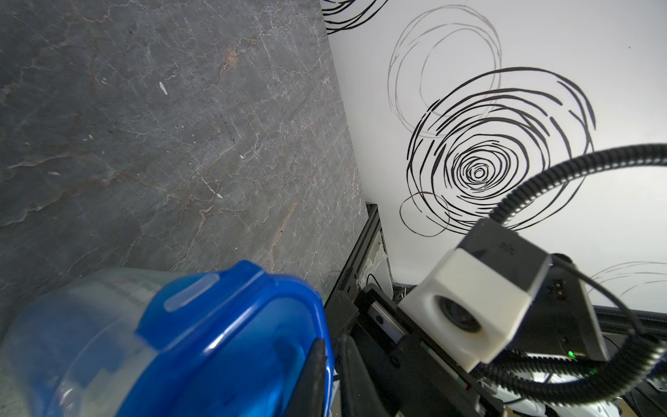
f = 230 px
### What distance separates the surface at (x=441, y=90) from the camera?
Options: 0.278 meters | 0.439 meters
0.439 meters

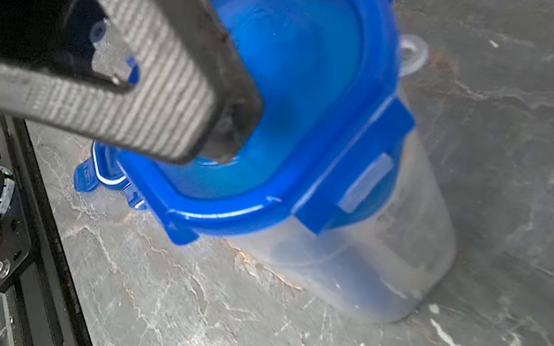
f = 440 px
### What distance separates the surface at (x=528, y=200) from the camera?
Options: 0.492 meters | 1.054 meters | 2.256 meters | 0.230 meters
0.230 meters

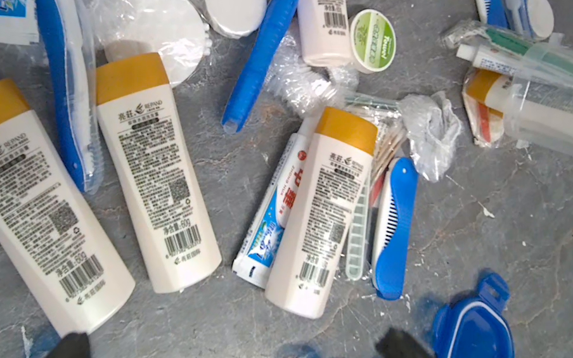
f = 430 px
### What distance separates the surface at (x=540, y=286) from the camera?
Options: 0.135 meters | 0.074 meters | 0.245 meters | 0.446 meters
0.446 meters

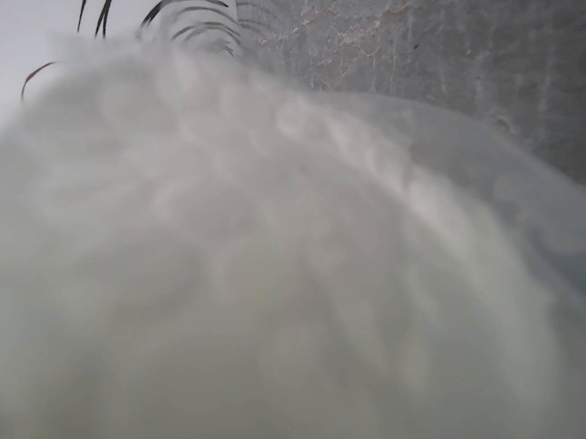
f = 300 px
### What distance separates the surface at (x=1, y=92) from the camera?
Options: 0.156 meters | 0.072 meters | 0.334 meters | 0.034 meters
0.334 meters

